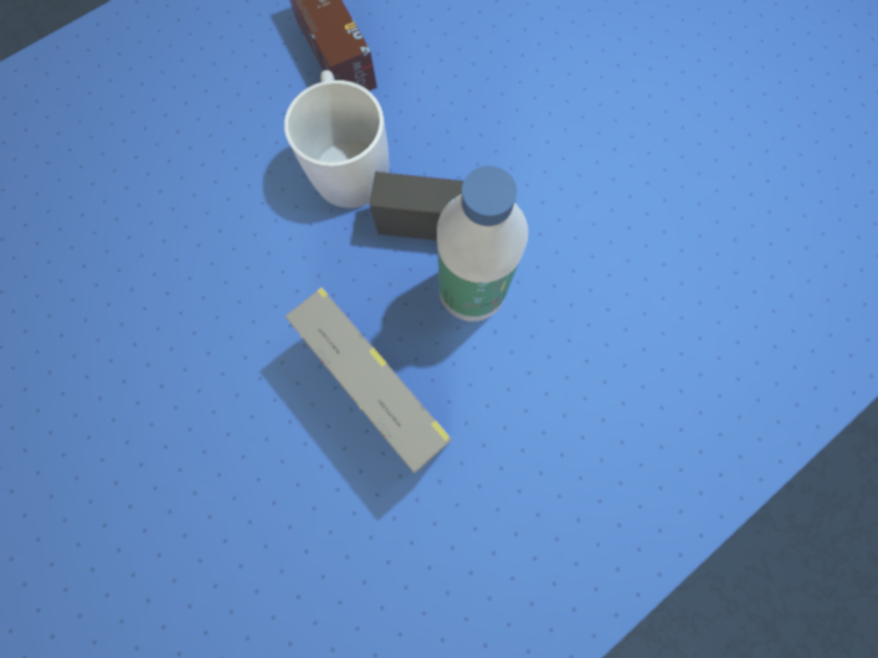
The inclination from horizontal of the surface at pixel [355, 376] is 0°.
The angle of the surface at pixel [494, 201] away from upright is 90°.
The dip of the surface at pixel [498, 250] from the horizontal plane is 63°.
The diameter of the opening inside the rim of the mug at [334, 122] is 72 mm.
